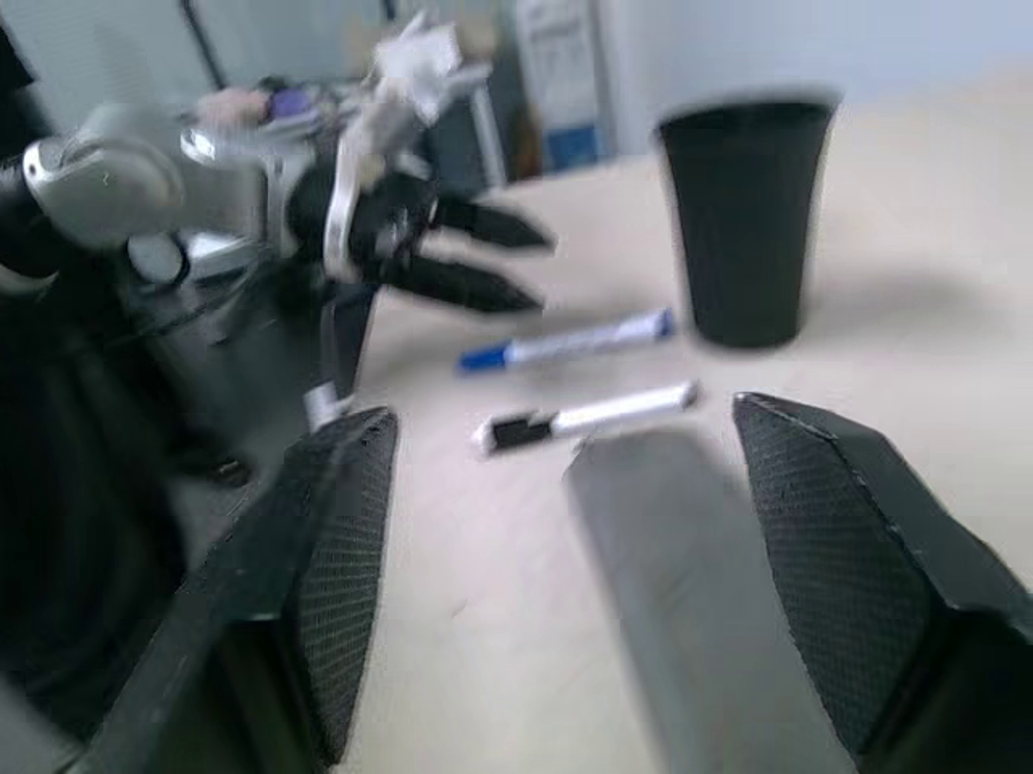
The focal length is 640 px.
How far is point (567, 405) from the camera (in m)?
0.343
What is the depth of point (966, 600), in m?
0.056
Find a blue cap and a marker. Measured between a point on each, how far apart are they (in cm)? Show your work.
Blue cap: pixel (489, 358), depth ≈ 39.5 cm
Marker: pixel (643, 329), depth ≈ 37.0 cm
Offset across the image ≈ 9.1 cm
Depth offset = 39.5 - 37.0 = 2.5 cm
Distance = √(offset across the image² + depth offset²) = √(9.1² + 2.5²) = 9.4 cm
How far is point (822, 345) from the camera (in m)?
0.333
